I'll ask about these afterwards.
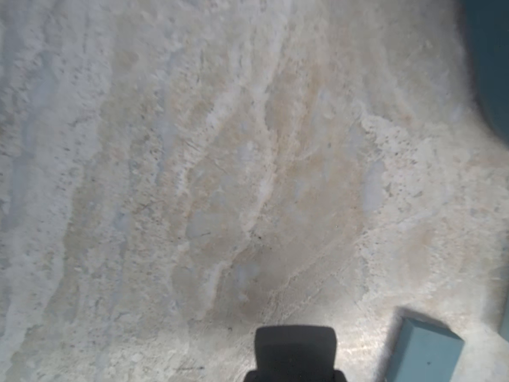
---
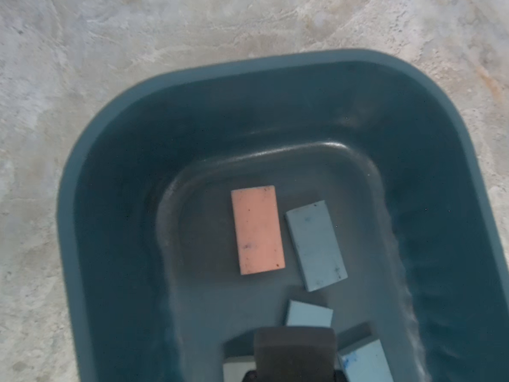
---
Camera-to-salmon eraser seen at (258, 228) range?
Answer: 16cm from the camera.
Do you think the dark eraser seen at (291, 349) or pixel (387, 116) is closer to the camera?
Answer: That would be the dark eraser seen at (291, 349).
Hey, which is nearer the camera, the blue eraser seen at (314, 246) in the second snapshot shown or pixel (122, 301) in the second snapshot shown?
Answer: Pixel (122, 301) in the second snapshot shown is the nearer one.
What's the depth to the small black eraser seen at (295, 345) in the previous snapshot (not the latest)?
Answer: 8cm from the camera.
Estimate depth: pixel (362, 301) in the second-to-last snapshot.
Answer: Approximately 12cm.
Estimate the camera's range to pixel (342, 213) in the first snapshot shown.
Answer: That's 12cm.
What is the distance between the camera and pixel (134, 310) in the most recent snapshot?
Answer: About 13cm.
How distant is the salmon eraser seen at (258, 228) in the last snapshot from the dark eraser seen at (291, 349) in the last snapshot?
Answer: 8cm
